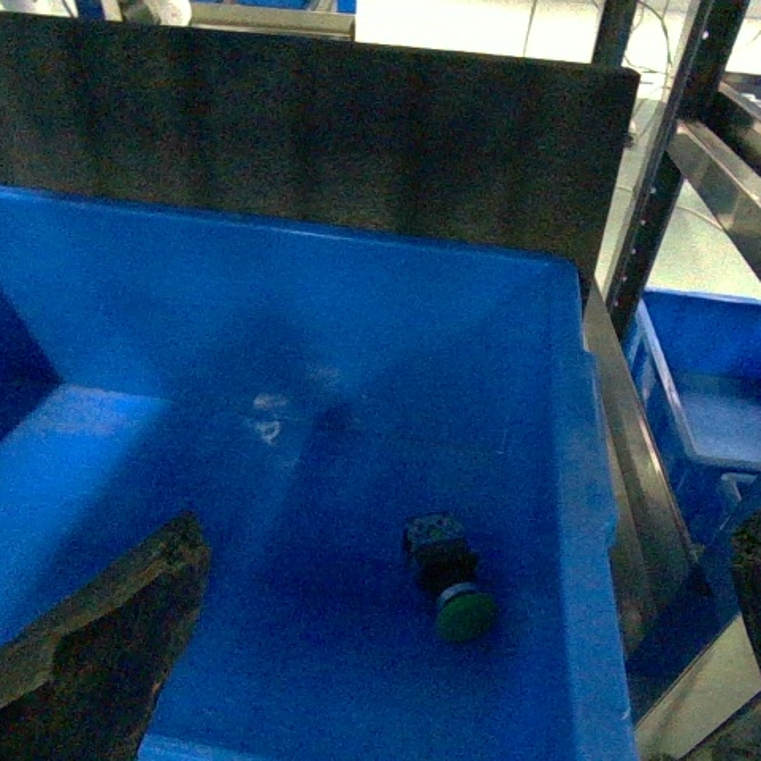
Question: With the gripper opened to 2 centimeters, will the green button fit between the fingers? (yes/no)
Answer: no

